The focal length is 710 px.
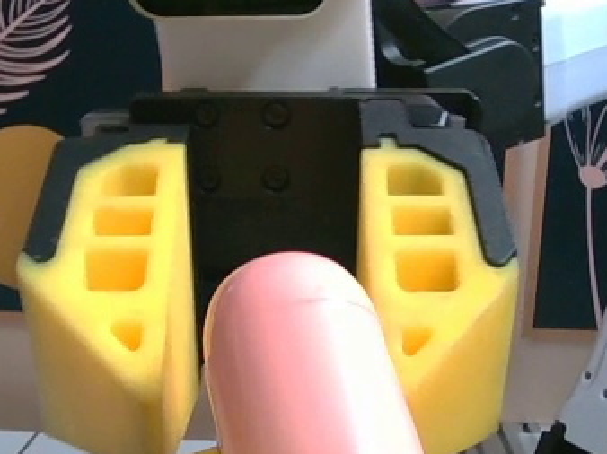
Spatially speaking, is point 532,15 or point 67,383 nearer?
point 67,383

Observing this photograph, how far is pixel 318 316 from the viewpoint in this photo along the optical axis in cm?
7.6

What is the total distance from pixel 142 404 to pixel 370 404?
0.135 ft

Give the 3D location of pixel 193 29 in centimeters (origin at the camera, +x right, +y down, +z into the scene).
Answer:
(-2.5, -4.4, 16.0)

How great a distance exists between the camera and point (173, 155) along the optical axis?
0.457 feet

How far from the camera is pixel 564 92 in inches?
11.99

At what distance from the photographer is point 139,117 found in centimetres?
16.1

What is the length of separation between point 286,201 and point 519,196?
0.596 meters

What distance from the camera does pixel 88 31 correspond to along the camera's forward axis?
0.722m

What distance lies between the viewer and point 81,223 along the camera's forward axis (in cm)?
12.4

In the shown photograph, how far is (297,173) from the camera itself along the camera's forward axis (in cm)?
16.8

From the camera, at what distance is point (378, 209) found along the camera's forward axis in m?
0.130

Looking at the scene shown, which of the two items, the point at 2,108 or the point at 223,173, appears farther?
the point at 2,108

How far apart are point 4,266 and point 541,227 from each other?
0.579 meters

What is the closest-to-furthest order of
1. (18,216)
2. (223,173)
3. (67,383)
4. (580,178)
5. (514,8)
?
1. (67,383)
2. (223,173)
3. (514,8)
4. (580,178)
5. (18,216)

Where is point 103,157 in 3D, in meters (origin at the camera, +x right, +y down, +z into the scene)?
(-0.039, -0.014, 0.139)

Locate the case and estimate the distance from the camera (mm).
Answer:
(320, 438), 67 mm
